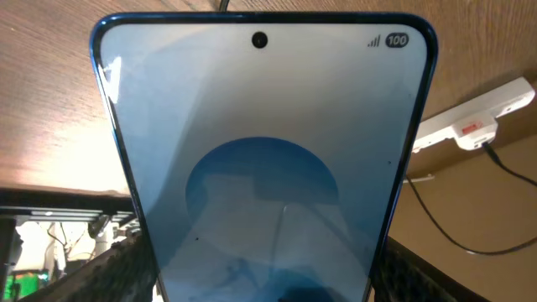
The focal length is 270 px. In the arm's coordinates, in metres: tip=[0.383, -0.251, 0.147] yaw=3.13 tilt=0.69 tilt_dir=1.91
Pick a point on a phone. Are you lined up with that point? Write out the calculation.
Phone: pixel (263, 103)
Going straight down, the gripper lands at: (266, 247)
Offset right in the image ~ 0.006 m
Offset up in the image ~ 0.047 m
Image right, in the arm's axes = (cos(yaw), sin(yaw)) = (cos(3.13), sin(3.13)) = (-1.000, 0.012)
Image up, in the arm's axes = (-sin(yaw), cos(yaw)) = (-0.012, -1.000)
Move = offset right * image right + offset up * image up = 0.006 * (-1.000, 0.012) + 0.047 * (-0.012, -1.000) = (-0.007, -0.047) m
New position = tip + move = (0.383, -0.251) + (-0.007, -0.047) = (0.376, -0.298) m
Length of the move = sqrt((-0.007)**2 + (-0.047)**2) = 0.048 m
Lined up (within 0.02 m)? 0.048 >= 0.02, so no
